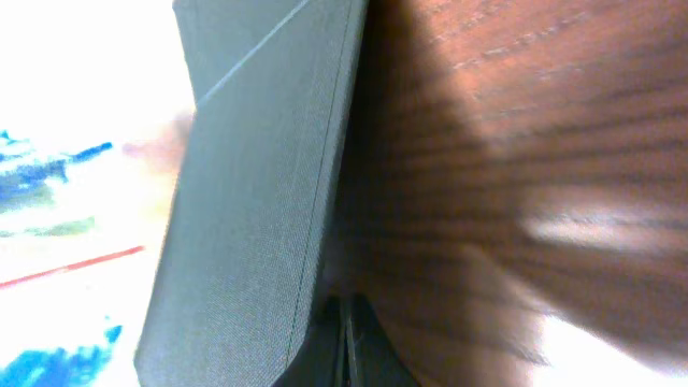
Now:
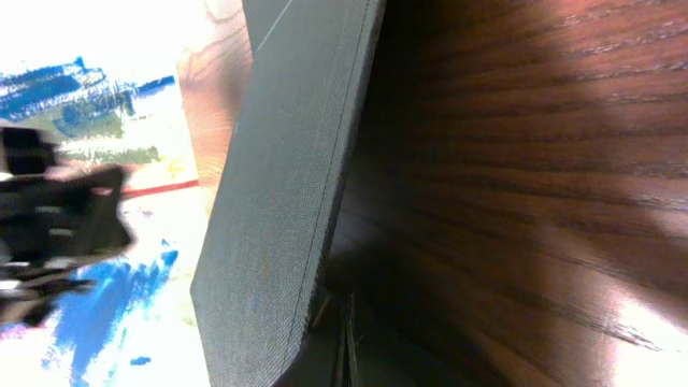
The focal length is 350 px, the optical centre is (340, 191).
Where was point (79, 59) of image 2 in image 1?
[5, 132]
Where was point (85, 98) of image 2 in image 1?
[10, 170]
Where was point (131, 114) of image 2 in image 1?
[64, 183]
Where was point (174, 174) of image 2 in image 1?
[115, 242]
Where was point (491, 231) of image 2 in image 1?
[389, 270]
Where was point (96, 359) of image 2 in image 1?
out of view
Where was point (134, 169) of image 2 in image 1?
[69, 240]
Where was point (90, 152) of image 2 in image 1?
[17, 227]
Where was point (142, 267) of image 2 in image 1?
[80, 349]
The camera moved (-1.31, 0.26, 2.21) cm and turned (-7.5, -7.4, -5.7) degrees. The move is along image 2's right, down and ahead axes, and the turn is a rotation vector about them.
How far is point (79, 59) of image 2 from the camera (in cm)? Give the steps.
Match in image 1: (5, 132)
Lens distortion: small
Without the rotation = (5, 132) rotated by (7.5, 7.4, 5.7) degrees = (82, 63)
Disparity in y = 63 - 59 = 4 px, too small to triangulate
Depth: about 92.0 cm
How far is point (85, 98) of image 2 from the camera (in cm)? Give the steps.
Match in image 1: (10, 170)
Lens distortion: small
Without the rotation = (10, 170) rotated by (7.5, 7.4, 5.7) degrees = (86, 100)
Disparity in y = 100 - 98 = 2 px, too small to triangulate
Depth: about 94.6 cm
